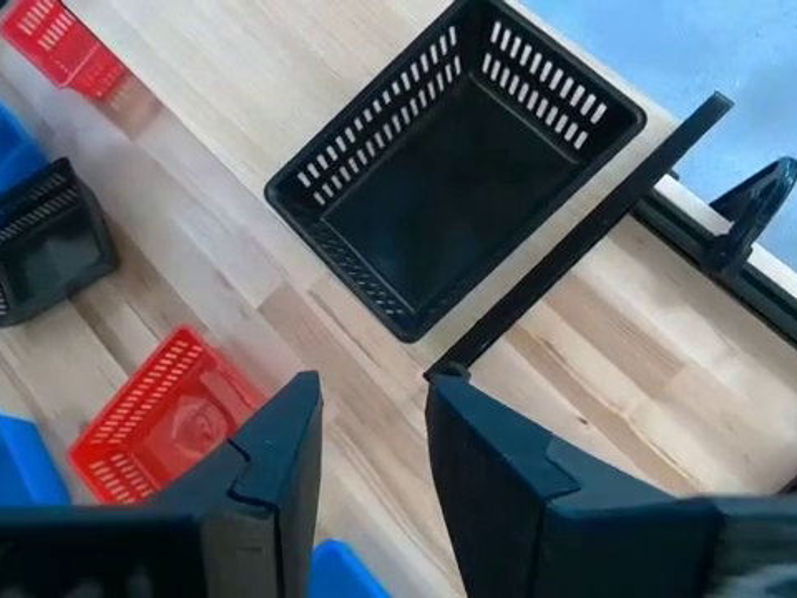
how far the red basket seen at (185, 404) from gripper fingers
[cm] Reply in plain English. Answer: 40.8 cm.
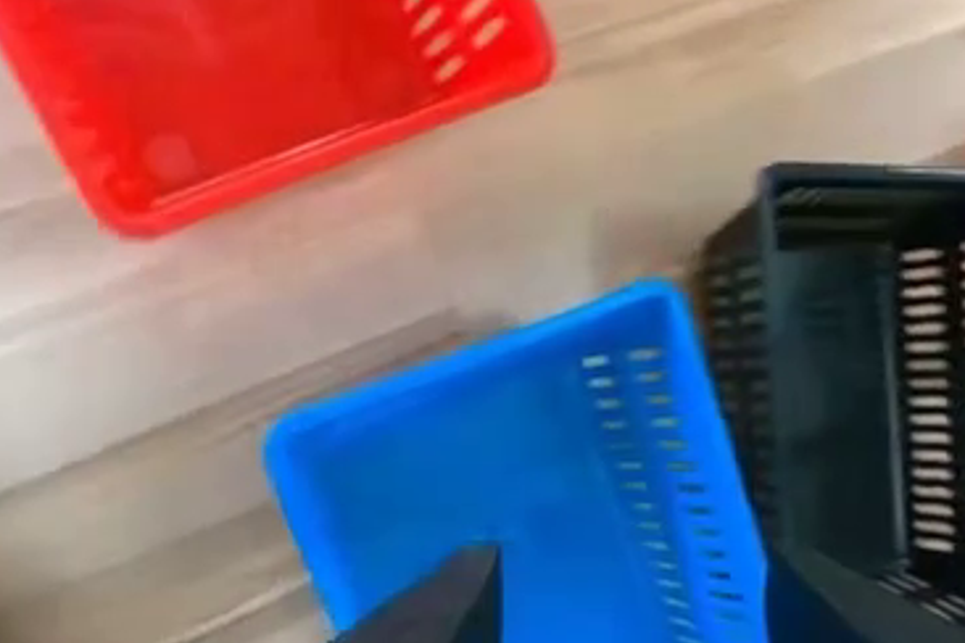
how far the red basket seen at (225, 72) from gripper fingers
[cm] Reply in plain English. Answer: 20.2 cm.
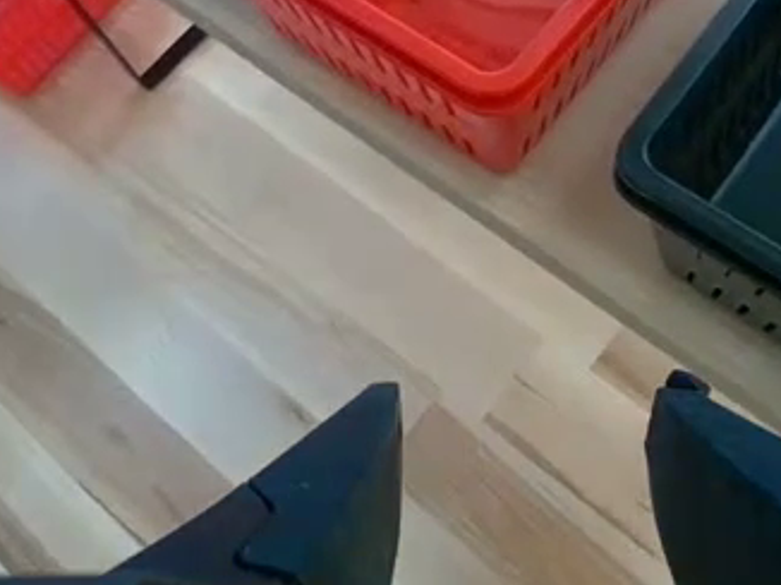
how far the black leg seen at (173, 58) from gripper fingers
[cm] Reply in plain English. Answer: 37.4 cm.
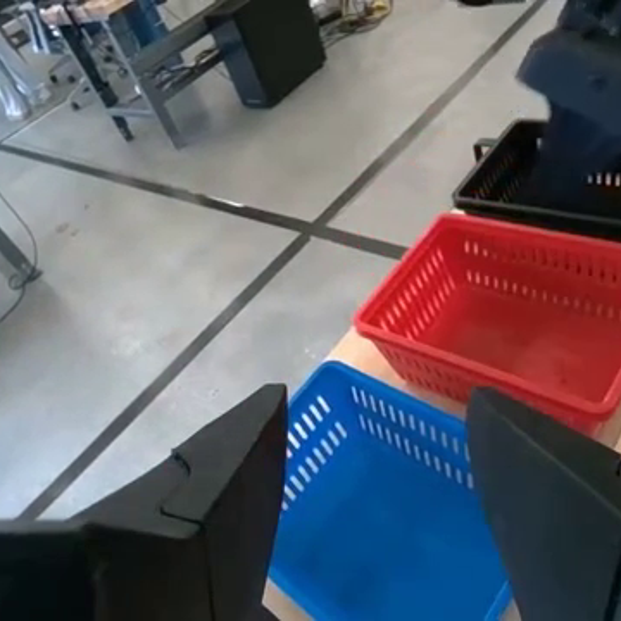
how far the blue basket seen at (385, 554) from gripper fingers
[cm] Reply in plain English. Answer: 22.3 cm.
